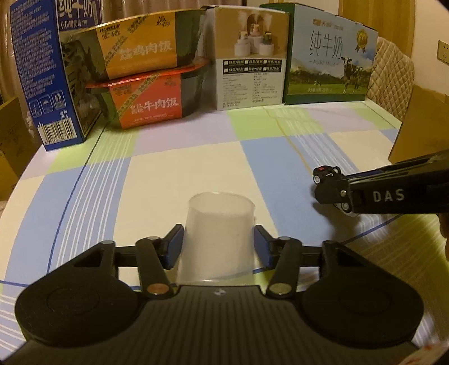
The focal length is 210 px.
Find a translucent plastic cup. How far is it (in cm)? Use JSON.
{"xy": [217, 245], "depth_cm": 13.0}
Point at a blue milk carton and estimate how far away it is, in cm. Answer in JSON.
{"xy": [53, 74], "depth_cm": 20.2}
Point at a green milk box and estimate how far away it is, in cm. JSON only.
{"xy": [331, 51], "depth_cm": 31.4}
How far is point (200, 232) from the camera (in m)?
0.136
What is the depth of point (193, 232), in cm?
13.8
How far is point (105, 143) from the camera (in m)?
0.286
